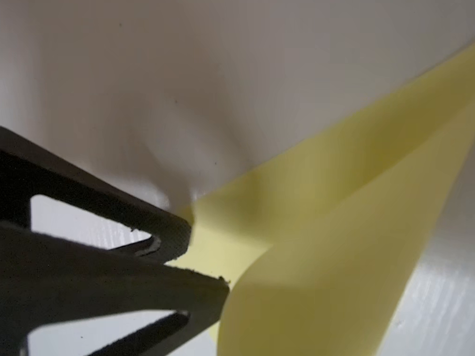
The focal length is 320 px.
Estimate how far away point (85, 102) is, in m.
0.133
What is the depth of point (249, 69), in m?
0.106
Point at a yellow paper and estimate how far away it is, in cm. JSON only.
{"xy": [380, 182], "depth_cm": 10.4}
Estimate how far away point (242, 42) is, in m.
0.104
